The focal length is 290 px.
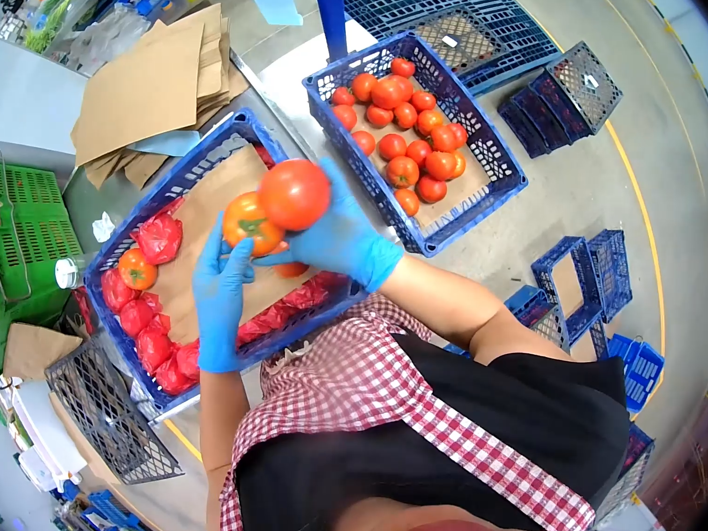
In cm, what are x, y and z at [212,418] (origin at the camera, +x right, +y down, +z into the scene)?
(-16.4, 18.1, 27.1)

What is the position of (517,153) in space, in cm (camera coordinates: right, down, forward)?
(94.4, -63.5, 135.0)

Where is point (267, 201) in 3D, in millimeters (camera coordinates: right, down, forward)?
(-85, -64, 271)

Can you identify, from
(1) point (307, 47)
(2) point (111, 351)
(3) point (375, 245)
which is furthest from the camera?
(1) point (307, 47)

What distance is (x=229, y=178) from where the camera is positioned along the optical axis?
0.454 meters

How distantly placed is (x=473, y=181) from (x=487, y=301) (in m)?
0.522

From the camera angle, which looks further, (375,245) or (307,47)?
(307,47)

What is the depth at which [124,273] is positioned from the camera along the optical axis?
0.409 meters

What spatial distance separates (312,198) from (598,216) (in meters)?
2.025

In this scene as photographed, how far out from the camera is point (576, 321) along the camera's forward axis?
4.514 ft

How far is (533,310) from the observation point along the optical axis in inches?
46.87

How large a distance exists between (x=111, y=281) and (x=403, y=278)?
1.797 feet

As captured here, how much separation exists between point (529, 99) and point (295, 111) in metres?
1.092

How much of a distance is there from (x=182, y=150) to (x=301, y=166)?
44.6cm

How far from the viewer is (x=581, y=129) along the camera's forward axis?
2.744 ft

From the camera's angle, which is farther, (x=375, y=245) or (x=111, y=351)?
(x=111, y=351)

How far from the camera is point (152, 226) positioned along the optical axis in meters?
0.407

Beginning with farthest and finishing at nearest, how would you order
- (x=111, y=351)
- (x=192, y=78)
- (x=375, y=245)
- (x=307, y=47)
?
(x=307, y=47), (x=111, y=351), (x=192, y=78), (x=375, y=245)

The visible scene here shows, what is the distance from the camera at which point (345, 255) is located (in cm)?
32.1

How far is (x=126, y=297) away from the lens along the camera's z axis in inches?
17.34

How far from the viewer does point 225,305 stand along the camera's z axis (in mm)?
277

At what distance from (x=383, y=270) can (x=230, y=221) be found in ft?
0.595
